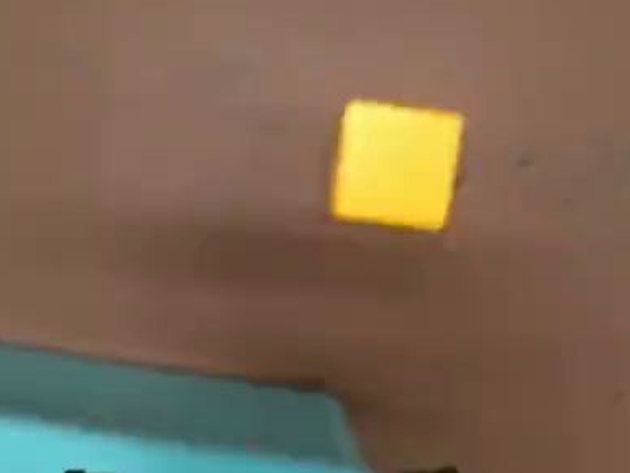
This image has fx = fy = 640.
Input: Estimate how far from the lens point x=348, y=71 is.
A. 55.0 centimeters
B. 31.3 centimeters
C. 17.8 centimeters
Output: B.
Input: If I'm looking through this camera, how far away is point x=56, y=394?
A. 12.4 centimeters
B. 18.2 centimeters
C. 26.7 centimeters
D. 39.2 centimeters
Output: C.
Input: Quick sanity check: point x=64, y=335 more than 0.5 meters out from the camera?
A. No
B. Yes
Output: A.
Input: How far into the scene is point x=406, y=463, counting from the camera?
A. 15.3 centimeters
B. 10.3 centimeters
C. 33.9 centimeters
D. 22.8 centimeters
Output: C.
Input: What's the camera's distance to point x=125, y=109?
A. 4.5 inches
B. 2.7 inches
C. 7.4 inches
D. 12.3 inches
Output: D.
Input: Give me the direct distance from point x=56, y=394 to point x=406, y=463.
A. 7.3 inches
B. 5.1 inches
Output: A.
